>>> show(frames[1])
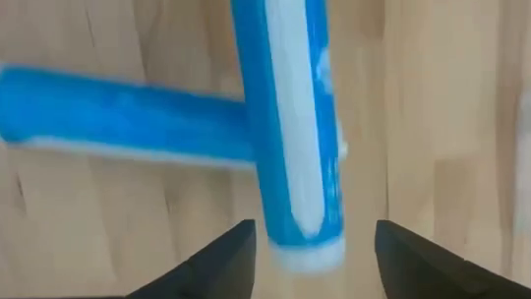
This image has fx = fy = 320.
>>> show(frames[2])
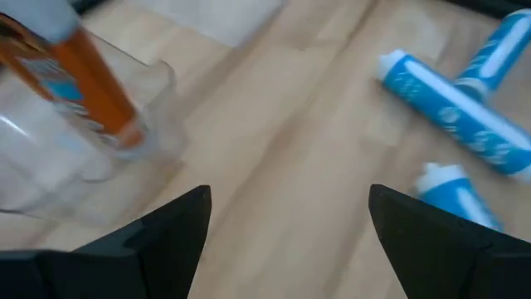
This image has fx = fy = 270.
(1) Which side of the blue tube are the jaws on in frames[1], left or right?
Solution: right
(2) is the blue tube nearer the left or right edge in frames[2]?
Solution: right
